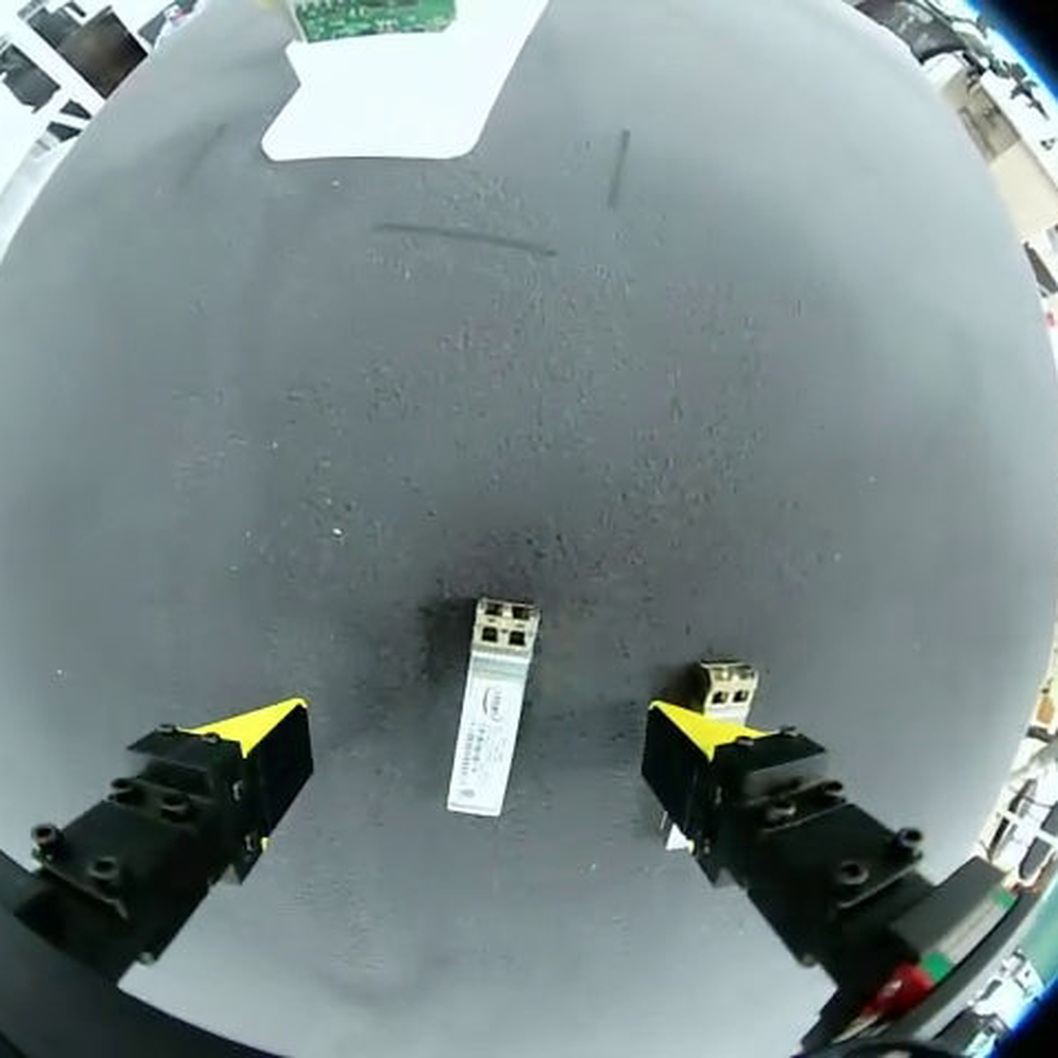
How far does the optical module lie from the point of view of this shot? A rough figure will do. Reply in plain English.
=> I'd estimate 0.10 m.
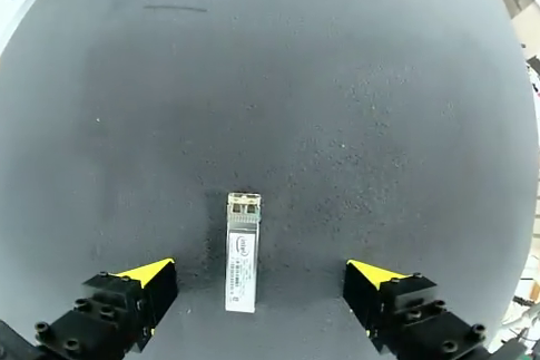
How far does the optical module lie from the point of view of this shot? A rough figure will do. Reply in plain English.
=> I'd estimate 0.10 m.
